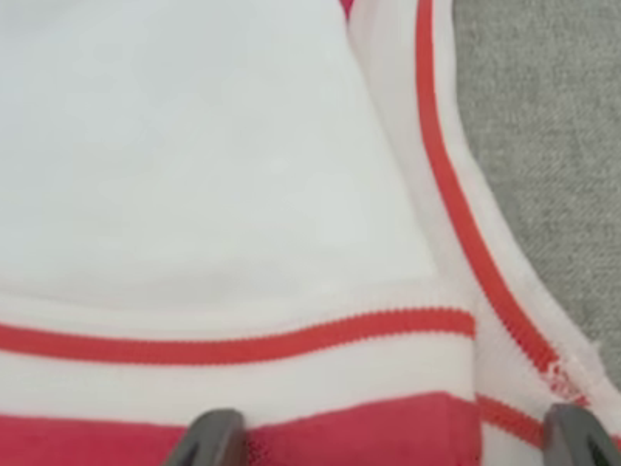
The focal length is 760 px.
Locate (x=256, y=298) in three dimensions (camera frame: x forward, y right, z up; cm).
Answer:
(11.9, -0.8, -1.0)

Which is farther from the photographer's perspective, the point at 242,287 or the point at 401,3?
the point at 401,3

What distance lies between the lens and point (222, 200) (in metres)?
0.133

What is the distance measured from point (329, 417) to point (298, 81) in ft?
0.227

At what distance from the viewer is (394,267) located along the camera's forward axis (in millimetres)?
117

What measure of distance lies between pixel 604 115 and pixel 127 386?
9.3cm

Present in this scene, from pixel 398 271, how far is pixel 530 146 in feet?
0.124

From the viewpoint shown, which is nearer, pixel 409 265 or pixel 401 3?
pixel 409 265

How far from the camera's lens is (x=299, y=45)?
6.09 inches

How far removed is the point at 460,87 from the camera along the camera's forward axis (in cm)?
14.8

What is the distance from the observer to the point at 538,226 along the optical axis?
0.123m

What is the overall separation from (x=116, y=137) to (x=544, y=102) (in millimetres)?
76

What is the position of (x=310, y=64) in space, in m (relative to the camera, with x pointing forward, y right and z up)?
(0.151, 0.001, 0.030)

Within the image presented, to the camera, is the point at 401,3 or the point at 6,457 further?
the point at 401,3

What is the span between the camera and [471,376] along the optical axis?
0.334ft

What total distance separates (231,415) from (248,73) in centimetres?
7.3

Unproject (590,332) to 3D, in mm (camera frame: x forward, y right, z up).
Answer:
(108, 41, -14)

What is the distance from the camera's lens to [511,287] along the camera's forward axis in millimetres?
116

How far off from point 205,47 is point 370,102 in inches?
1.43

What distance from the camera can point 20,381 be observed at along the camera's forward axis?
0.119 meters

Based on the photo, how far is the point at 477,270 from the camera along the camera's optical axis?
11.9 cm
